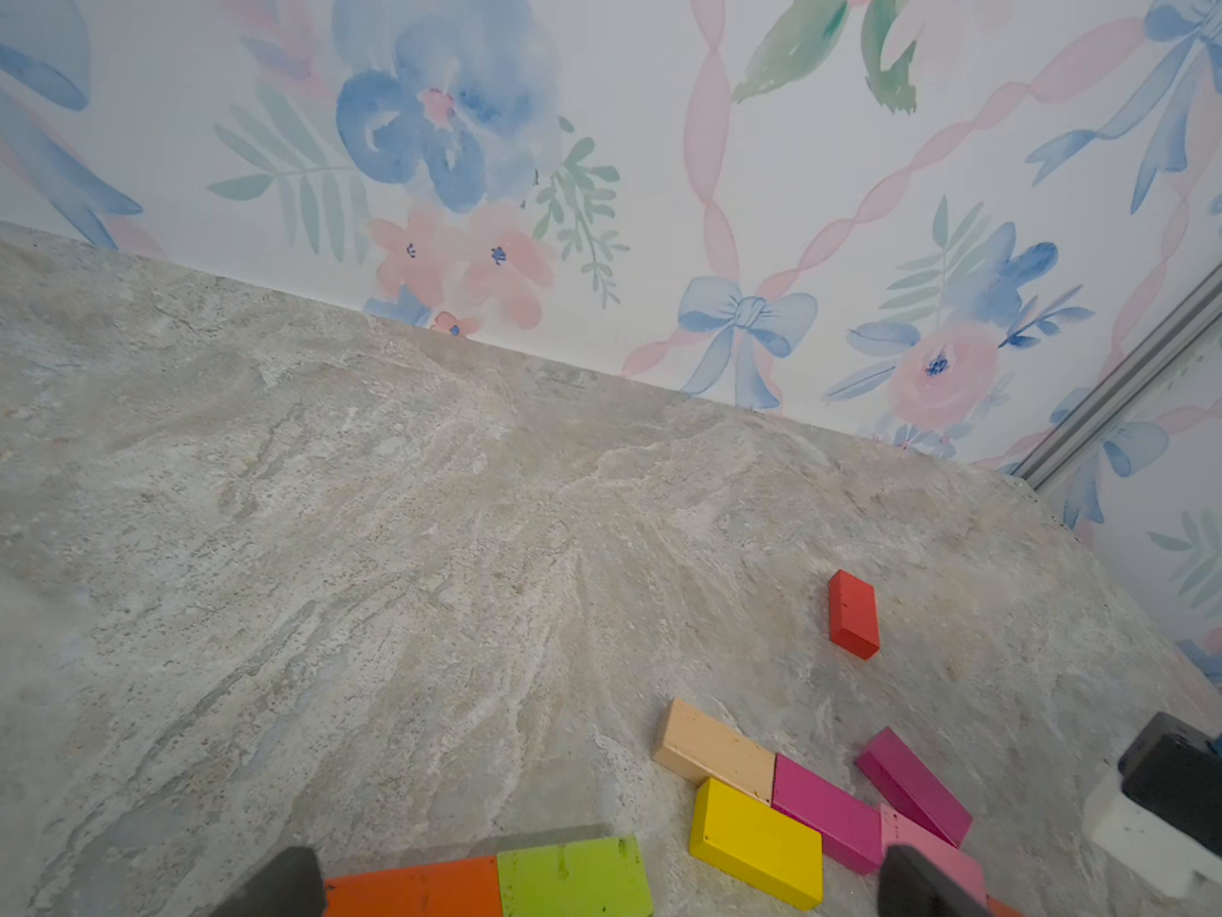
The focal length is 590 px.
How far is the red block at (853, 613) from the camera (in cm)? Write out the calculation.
Actual span ≈ 5.8 cm
Edges: (852, 575), (855, 656)
Apparent span = √((855 − 852)² + (656 − 575)²) = 81 px
Depth = focal length × actual span ÷ apparent span = 590 × 5.8 ÷ 81 = 42.2 cm
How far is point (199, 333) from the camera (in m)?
0.37
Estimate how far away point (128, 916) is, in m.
0.18
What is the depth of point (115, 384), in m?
0.32
